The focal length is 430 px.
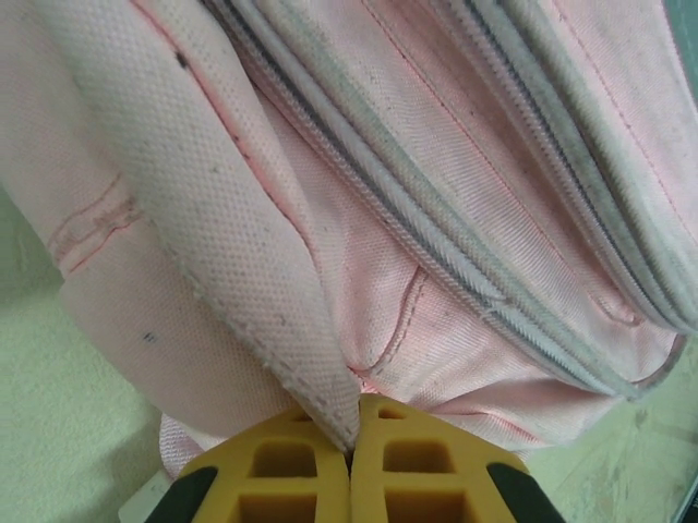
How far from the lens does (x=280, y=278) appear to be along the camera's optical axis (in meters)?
0.068

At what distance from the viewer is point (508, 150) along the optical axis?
0.093 m

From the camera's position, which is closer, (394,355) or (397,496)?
(397,496)

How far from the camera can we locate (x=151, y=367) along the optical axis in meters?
0.082

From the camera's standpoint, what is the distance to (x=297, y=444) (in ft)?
0.237

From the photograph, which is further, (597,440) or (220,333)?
(597,440)

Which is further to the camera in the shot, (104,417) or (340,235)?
(104,417)

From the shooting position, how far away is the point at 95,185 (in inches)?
2.87

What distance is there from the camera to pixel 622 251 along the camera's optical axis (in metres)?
0.106

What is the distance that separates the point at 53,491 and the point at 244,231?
118 mm

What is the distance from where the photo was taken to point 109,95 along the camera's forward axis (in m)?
0.058

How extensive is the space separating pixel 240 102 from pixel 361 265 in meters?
0.040

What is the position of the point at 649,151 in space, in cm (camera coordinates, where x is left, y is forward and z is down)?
(-7.1, 9.9, -2.6)

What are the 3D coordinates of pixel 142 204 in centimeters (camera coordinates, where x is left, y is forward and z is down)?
(3.0, 6.3, -0.8)

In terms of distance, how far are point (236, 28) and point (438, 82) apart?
4.0 cm

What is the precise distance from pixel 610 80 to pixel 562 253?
4.0 centimetres

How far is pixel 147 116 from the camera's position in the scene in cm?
5.9

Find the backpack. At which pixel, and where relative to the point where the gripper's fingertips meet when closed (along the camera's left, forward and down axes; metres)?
(458,218), offset (-0.022, -0.004, -0.044)
